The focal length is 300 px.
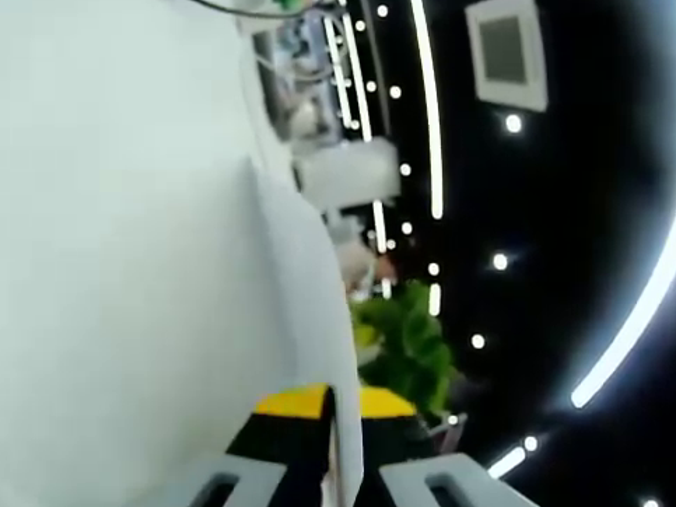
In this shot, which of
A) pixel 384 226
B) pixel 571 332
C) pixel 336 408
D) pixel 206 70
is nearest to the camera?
pixel 336 408

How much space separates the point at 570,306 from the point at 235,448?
121.91 inches

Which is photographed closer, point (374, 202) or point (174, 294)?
point (174, 294)

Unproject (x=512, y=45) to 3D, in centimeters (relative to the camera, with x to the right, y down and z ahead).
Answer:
(140.1, -166.5, 166.4)

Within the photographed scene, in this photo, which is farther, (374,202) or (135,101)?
(374,202)

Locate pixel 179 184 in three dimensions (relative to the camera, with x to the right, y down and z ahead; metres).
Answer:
(-0.067, -0.029, 0.112)

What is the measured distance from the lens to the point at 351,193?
212.87 inches

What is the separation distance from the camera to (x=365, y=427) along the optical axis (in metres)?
0.077

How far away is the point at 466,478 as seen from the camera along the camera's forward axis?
0.163 feet

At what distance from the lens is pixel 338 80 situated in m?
4.916

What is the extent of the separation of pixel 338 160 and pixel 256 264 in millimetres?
5165

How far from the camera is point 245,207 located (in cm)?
22.2

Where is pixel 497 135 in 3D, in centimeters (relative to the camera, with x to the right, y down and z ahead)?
(166.3, -123.0, 263.9)

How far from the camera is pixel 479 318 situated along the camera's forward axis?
153.90 inches

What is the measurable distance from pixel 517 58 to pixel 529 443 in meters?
4.433

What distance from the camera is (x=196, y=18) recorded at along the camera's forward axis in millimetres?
144

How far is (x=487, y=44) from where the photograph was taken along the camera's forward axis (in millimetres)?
1935

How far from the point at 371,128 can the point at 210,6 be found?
5587mm

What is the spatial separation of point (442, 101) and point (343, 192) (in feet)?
8.293

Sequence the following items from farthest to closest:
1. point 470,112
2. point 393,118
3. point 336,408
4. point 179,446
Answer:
point 393,118, point 470,112, point 336,408, point 179,446

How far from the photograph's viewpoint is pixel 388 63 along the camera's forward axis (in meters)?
4.379

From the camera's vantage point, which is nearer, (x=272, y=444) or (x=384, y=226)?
(x=272, y=444)

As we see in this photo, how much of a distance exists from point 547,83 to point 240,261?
2.487 m
